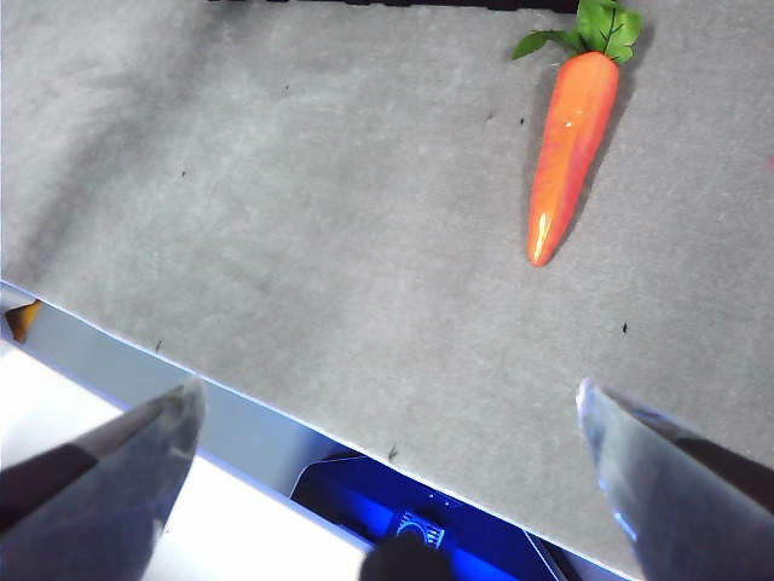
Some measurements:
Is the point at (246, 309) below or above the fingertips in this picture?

Above.

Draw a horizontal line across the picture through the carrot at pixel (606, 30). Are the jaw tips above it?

No.

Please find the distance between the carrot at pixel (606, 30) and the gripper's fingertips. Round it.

Approximately 13 in.

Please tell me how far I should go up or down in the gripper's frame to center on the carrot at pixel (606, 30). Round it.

4 in up.

